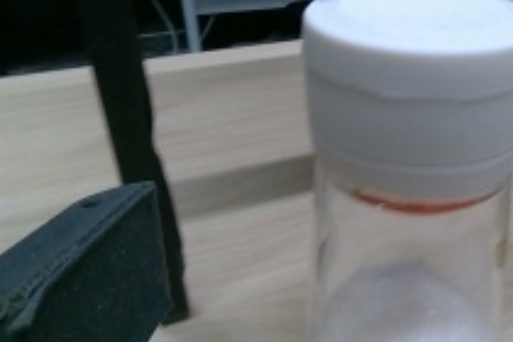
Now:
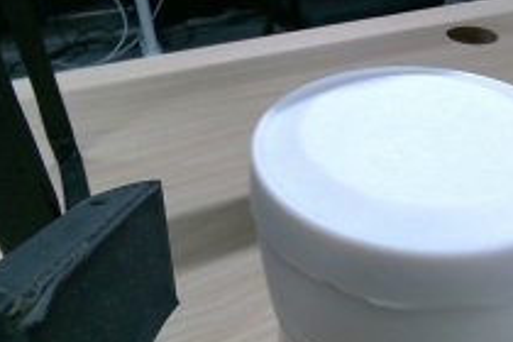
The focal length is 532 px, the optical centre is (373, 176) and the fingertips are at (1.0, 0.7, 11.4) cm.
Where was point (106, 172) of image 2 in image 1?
[168, 136]
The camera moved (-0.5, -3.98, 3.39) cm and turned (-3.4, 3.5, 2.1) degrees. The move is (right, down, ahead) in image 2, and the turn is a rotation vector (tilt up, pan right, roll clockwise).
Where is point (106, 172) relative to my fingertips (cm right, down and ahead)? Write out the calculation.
Same point in image 1: (168, 136)
Lens distortion: small
With the camera's turn undone = (168, 136) rotated by (3.4, -3.5, -2.1) degrees = (126, 111)
Disparity in y = 111 - 172 = -61 px
Pixels from centre = 111 - 176 = -65 px
Depth = (focal length * move down - pixels from centre * move ahead) / disparity = (532 * (-3.98) - (-65) * 3.39) / (-61) = (-2117.36 - (-220.35)) / (-61) = -1897.01 / (-61) = 31.1 cm
Right of the camera = (x - centre x) * depth / focal length = (106 - 373) * 31.1 / 532 = -15.6 cm
Down from the camera = (y - centre y) * depth / focal length = (172 - 176) * 31.1 / 532 = -0.2 cm
From the fingertips = (right, down, depth) - fingertips = (-15.6, -0.2, 31.1) - (1.0, 0.7, 11.4) = (-16.6, -0.9, 19.7) cm
Between the fingers? no
